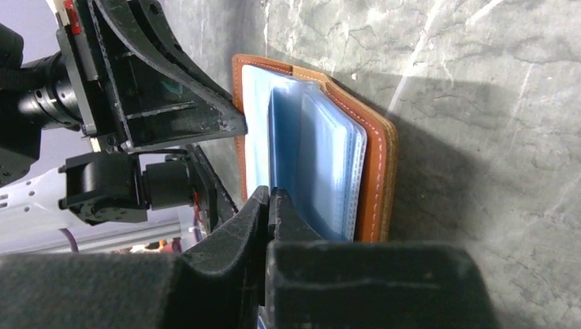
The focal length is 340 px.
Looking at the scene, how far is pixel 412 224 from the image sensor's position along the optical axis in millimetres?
114

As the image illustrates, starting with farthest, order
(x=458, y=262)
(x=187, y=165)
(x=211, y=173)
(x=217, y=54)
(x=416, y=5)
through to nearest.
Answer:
(x=187, y=165) > (x=211, y=173) > (x=217, y=54) > (x=416, y=5) > (x=458, y=262)

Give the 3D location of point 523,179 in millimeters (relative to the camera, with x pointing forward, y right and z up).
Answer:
(80, 54, -3)

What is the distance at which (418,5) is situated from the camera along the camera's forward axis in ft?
0.326

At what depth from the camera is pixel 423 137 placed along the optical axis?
10.5 cm

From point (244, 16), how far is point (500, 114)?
0.195 m

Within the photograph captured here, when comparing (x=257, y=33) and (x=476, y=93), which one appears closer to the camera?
(x=476, y=93)

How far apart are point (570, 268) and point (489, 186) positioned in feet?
0.077

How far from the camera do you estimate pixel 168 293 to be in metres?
0.040

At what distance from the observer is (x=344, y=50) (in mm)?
135

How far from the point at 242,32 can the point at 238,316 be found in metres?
0.213

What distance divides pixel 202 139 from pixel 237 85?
0.043m

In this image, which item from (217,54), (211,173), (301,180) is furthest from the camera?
(211,173)

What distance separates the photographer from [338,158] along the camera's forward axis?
0.118 meters

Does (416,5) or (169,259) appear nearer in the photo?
(169,259)

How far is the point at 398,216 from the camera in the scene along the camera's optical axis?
0.394 ft

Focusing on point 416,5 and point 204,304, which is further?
point 416,5

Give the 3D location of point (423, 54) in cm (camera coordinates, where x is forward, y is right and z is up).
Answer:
(10.0, 3.9, 3.3)

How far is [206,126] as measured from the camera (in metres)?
0.221

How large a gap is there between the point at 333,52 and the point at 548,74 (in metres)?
0.085

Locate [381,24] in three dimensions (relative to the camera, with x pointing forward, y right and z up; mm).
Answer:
(114, 31, 47)

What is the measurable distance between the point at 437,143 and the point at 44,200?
0.423 metres

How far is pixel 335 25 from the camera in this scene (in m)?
0.138
